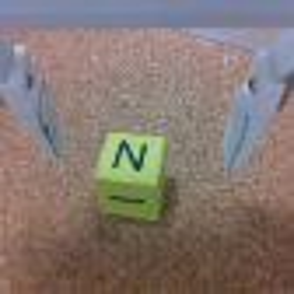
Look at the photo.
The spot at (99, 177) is 3.3 cm above the table.
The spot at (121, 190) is 2.6 cm above the table.
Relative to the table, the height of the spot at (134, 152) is 3.3 cm.
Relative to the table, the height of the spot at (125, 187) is 2.8 cm.
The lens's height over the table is 18.4 cm.
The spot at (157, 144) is 3.3 cm above the table.
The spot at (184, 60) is 0.0 cm above the table.
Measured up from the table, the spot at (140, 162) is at 3.3 cm.
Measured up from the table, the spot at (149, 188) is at 2.9 cm.
